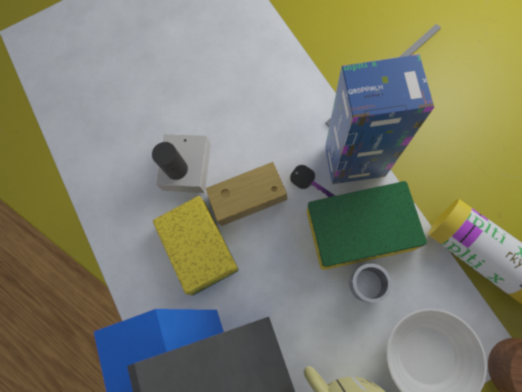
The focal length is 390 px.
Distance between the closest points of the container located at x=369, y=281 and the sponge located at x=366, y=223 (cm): 0.6
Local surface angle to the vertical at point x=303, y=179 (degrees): 90
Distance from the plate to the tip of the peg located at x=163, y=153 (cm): 4.8
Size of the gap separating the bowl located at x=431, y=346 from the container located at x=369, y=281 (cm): 2.4
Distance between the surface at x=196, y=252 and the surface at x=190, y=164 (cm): 10.2
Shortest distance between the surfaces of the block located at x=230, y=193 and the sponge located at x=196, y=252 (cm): 0.4
